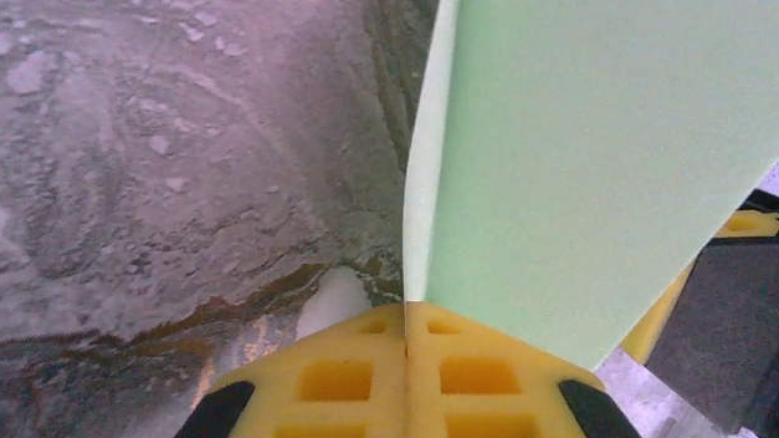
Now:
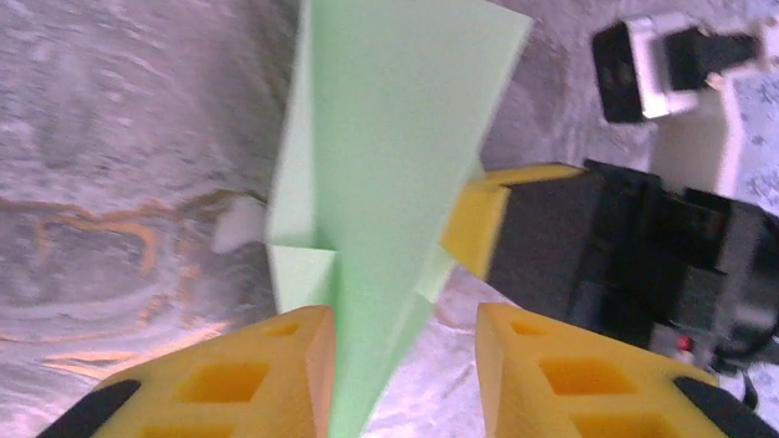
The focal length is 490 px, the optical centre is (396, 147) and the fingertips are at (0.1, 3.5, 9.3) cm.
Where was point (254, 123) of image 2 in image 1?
[359, 163]
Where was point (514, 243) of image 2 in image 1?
[692, 319]
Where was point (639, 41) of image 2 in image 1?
out of view
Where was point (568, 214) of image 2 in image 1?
[772, 288]
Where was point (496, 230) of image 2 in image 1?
[671, 303]
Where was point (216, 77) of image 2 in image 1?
[314, 98]
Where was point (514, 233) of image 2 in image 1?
[695, 307]
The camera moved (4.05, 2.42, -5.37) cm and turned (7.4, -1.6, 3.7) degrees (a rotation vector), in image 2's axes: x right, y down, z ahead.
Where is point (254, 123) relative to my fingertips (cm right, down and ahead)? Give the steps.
In image 1: (359, 163)
Lens distortion: small
Corrected for the turn = (359, 163) rotated by (-7.4, 1.6, -3.7) degrees = (376, 229)
Shift in x = 376 - 254 = 122 px
Pixels from centre = 376 - 396 = -20 px
Depth = (focal length · move right - pixels from centre · move ahead) / shift = (490 · 4.05 - (-20) · (-5.37)) / 122 = (1984.5 - 107.4) / 122 = 1877.1 / 122 = 15.4 cm
Right of the camera = (x - centre x) · depth / focal length = (254 - 396) · 15.4 / 490 = -4.5 cm
Down from the camera = (y - centre y) · depth / focal length = (123 - 147) · 15.4 / 490 = -0.8 cm
Offset = (right, down, depth) - fingertips = (-4.5, -0.8, 15.4) - (0.1, 3.5, 9.3) = (-4.6, -4.3, 6.1) cm
Is that point where the fingertips would close? no
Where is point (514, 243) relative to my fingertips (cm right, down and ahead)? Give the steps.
In image 1: (692, 319)
Lens distortion: small
Corrected for the turn = (692, 319) rotated by (-7.4, 1.6, -3.7) degrees = (741, 376)
Shift in x = 741 - 514 = 227 px
Pixels from centre = 741 - 396 = 345 px
Depth = (focal length · move right - pixels from centre · move ahead) / shift = (490 · 4.05 - 345 · (-5.37)) / 227 = (1984.5 - (-1852.65)) / 227 = 3837.15 / 227 = 16.9 cm
Right of the camera = (x - centre x) · depth / focal length = (514 - 396) · 16.9 / 490 = 4.1 cm
Down from the camera = (y - centre y) · depth / focal length = (243 - 147) · 16.9 / 490 = 3.3 cm
Offset = (right, down, depth) - fingertips = (4.1, 3.3, 16.9) - (0.1, 3.5, 9.3) = (4.0, -0.2, 7.6) cm
Is that point where the fingertips would close? no
